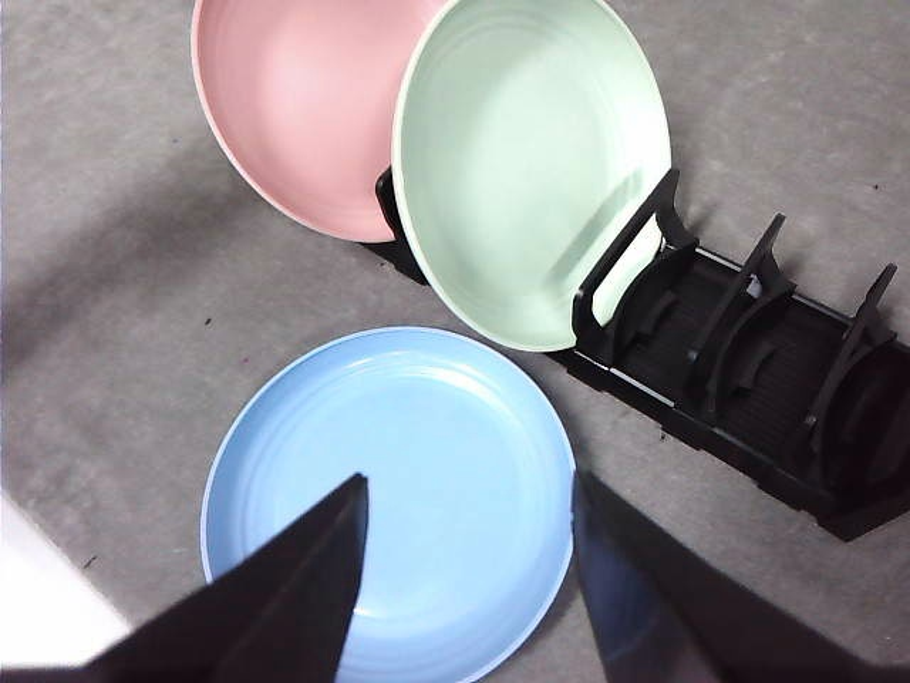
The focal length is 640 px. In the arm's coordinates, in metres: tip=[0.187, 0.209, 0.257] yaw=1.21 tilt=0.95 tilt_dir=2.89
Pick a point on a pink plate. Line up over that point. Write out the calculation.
Pink plate: at (299, 77)
Spot straight below the gripper: (536, 652)
Error right in the picture ≈ -0.125 m
Error up in the picture ≈ 0.315 m
Picture right, in the arm's axes = (cos(yaw), sin(yaw)) = (cos(1.21), sin(1.21)) = (0.353, 0.936)
Picture up, in the arm's axes = (-sin(yaw), cos(yaw)) = (-0.936, 0.353)
Move = error right * picture right + error up * picture up = -0.125 * (0.353, 0.936) + 0.315 * (-0.936, 0.353) = (-0.339, -0.006) m
Goal = tip + move = (0.187, 0.209) + (-0.339, -0.006) = (-0.152, 0.203) m
Length of the move = sqrt((-0.339)^2 + (-0.006)^2) = 0.339 m
Lined up to begin with (within 0.02 m)? 0.339 >= 0.02, so no
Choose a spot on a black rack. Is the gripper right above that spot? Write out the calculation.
Black rack: at (788, 387)
Spot straight below the gripper: (536, 652)
Error right in the picture ≈ 0.151 m
Error up in the picture ≈ 0.134 m
Picture right, in the arm's axes = (cos(yaw), sin(yaw)) = (cos(1.21), sin(1.21)) = (0.353, 0.936)
Picture up, in the arm's axes = (-sin(yaw), cos(yaw)) = (-0.936, 0.353)
Move = error right * picture right + error up * picture up = 0.151 * (0.353, 0.936) + 0.134 * (-0.936, 0.353) = (-0.072, 0.189) m
Goal = tip + move = (0.187, 0.209) + (-0.072, 0.189) = (0.115, 0.398) m
Length of the move = sqrt((-0.072)^2 + 0.189^2) = 0.202 m
Lined up (within 0.02 m)? 0.202 >= 0.02, so no
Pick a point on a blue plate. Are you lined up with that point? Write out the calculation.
Blue plate: at (459, 444)
Spot straight below the gripper: (536, 652)
Error right in the picture ≈ -0.037 m
Error up in the picture ≈ 0.107 m
Picture right, in the arm's axes = (cos(yaw), sin(yaw)) = (cos(1.21), sin(1.21)) = (0.353, 0.936)
Picture up, in the arm's axes = (-sin(yaw), cos(yaw)) = (-0.936, 0.353)
Move = error right * picture right + error up * picture up = -0.037 * (0.353, 0.936) + 0.107 * (-0.936, 0.353) = (-0.113, 0.003) m
Goal = tip + move = (0.187, 0.209) + (-0.113, 0.003) = (0.074, 0.212) m
Length of the move = sqrt((-0.113)^2 + 0.003^2) = 0.113 m
Lined up (within 0.02 m)? 0.113 >= 0.02, so no
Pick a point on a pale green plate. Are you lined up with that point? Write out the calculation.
Pale green plate: at (532, 138)
Spot straight below the gripper: (536, 652)
Error right in the picture ≈ 0.017 m
Error up in the picture ≈ 0.259 m
Picture right, in the arm's axes = (cos(yaw), sin(yaw)) = (cos(1.21), sin(1.21)) = (0.353, 0.936)
Picture up, in the arm's axes = (-sin(yaw), cos(yaw)) = (-0.936, 0.353)
Move = error right * picture right + error up * picture up = 0.017 * (0.353, 0.936) + 0.259 * (-0.936, 0.353) = (-0.236, 0.107) m
Goal = tip + move = (0.187, 0.209) + (-0.236, 0.107) = (-0.049, 0.316) m
Length of the move = sqrt((-0.236)^2 + 0.107^2) = 0.259 m
Lined up (within 0.02 m)? 0.259 >= 0.02, so no
